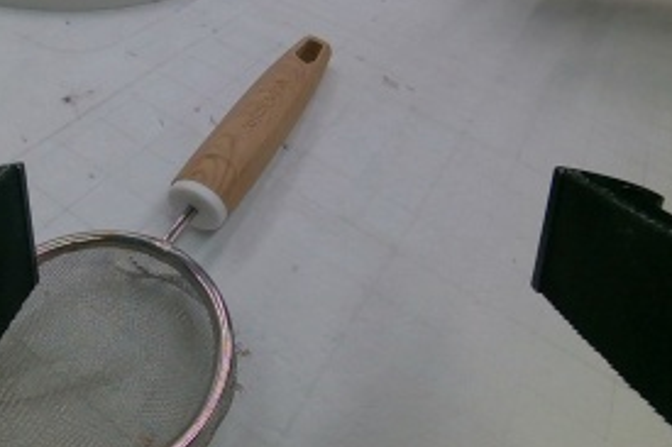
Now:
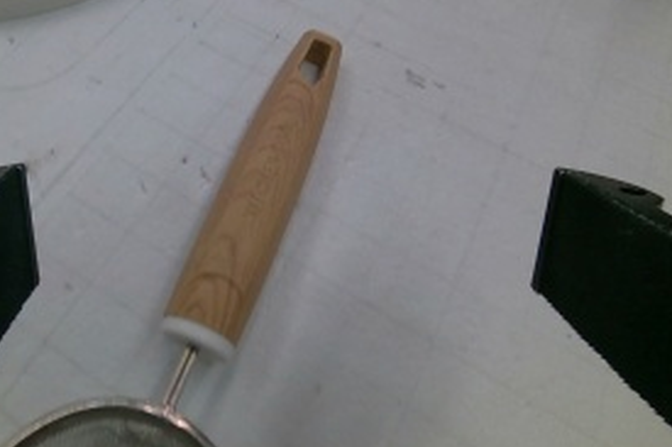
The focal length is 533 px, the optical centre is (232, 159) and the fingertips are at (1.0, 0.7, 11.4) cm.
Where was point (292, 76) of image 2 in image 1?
[289, 56]
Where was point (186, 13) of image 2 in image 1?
[209, 22]
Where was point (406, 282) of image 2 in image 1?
[375, 208]
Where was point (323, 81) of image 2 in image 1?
[315, 64]
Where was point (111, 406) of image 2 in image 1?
[120, 237]
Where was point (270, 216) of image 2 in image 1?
[263, 130]
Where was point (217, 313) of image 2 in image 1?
[215, 180]
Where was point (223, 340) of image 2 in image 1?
[219, 201]
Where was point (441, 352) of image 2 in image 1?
[402, 258]
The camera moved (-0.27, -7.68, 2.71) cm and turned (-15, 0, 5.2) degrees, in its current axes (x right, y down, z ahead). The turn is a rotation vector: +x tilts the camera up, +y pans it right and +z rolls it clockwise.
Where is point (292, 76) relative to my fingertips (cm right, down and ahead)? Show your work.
Match in image 1: (289, 56)
Lens distortion: small
Corrected for the turn = (289, 56) rotated by (15, 0, -5.2) degrees = (277, -105)
Disparity in y = -105 - 76 = -181 px
Pixels from centre = -105 - 159 = -264 px
Depth = (focal length * move down - pixels from centre * move ahead) / disparity = (533 * (-7.68) - (-264) * 2.71) / (-181) = (-4093.44 - (-715.44)) / (-181) = -3378 / (-181) = 18.7 cm
Right of the camera = (x - centre x) * depth / focal length = (292 - 232) * 18.7 / 533 = 2.1 cm
Down from the camera = (y - centre y) * depth / focal length = (76 - 159) * 18.7 / 533 = -2.9 cm
From the fingertips = (right, down, depth) - fingertips = (2.1, -2.9, 18.7) - (1.0, 0.7, 11.4) = (1.1, -3.6, 7.3) cm
Would the fingertips close on that exact spot? no
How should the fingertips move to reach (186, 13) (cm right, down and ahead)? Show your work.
Match in image 1: (209, 22)
Lens distortion: small
Corrected for the turn = (209, 22) rotated by (15, 0, -5.2) degrees = (186, -138)
Disparity in y = -138 - 13 = -151 px
Pixels from centre = -138 - 159 = -297 px
Depth = (focal length * move down - pixels from centre * move ahead) / disparity = (533 * (-7.68) - (-297) * 2.71) / (-151) = (-4093.44 - (-804.87)) / (-151) = -3288.57 / (-151) = 21.8 cm
Right of the camera = (x - centre x) * depth / focal length = (186 - 232) * 21.8 / 533 = -1.9 cm
Down from the camera = (y - centre y) * depth / focal length = (13 - 159) * 21.8 / 533 = -6.0 cm
From the fingertips = (right, down, depth) - fingertips = (-1.9, -6.0, 21.8) - (1.0, 0.7, 11.4) = (-2.9, -6.7, 10.4) cm
Would the fingertips close on that exact spot? no
